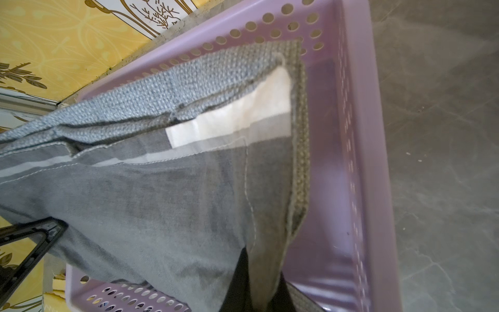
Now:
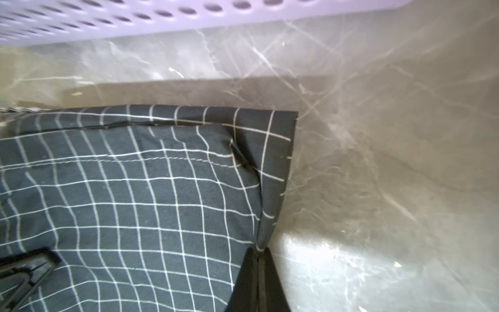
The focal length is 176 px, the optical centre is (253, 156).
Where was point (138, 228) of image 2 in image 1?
out of view
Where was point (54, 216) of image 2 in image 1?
out of view
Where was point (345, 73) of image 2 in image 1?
out of view
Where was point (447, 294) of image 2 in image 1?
out of view
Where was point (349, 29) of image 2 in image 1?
out of view
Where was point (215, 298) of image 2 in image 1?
out of view
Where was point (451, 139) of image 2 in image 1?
out of view
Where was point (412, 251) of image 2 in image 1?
out of view
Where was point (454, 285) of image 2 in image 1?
out of view
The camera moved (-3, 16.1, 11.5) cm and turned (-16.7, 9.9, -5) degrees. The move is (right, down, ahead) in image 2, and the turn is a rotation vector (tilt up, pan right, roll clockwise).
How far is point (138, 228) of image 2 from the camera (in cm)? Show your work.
Match in image 1: out of view, so can't triangulate
Estimated depth ≈ 12.6 cm
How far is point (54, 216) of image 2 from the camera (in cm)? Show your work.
Match in image 1: out of view, so can't triangulate
Estimated depth ≈ 13.3 cm
